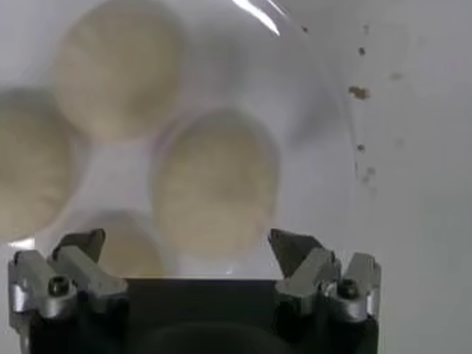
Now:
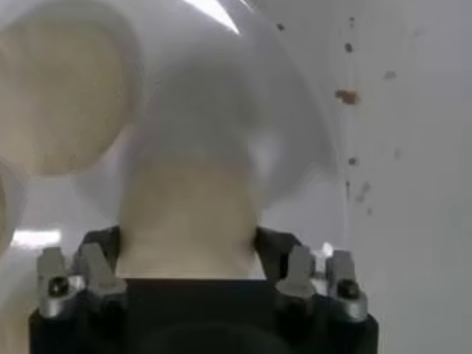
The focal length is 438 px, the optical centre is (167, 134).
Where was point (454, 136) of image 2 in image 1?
[450, 132]
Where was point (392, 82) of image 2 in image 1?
[398, 82]
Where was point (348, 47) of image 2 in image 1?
[361, 50]
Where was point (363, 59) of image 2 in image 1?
[374, 61]
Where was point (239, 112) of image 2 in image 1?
[266, 100]
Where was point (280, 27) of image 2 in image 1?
[304, 29]
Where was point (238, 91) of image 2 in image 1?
[266, 81]
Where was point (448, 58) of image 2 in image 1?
[449, 64]
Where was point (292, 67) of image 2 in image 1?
[313, 63]
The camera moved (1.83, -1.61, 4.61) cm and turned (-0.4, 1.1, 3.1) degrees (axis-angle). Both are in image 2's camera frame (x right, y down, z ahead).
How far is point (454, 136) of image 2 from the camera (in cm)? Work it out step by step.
In image 1: (450, 132)
Lens distortion: small
Corrected for the turn = (450, 132) rotated by (0.4, -1.1, -3.1) degrees = (438, 114)
Disparity in y = 114 - 136 = -22 px
Pixels from centre = 114 - 134 = -20 px
Depth = (focal length × move down - pixels from centre × move ahead) / disparity = (438 × (-1.61) - (-20) × 4.61) / (-22) = (-705.18 - (-92.2)) / (-22) = -612.98 / (-22) = 27.9 cm
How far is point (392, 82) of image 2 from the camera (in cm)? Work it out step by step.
In image 1: (398, 82)
Lens distortion: small
Corrected for the turn = (398, 82) rotated by (0.4, -1.1, -3.1) degrees = (384, 67)
Disparity in y = 67 - 82 = -15 px
Pixels from centre = 67 - 134 = -67 px
Depth = (focal length × move down - pixels from centre × move ahead) / disparity = (438 × (-1.61) - (-67) × 4.61) / (-15) = (-705.18 - (-308.87)) / (-15) = -396.31 / (-15) = 26.4 cm
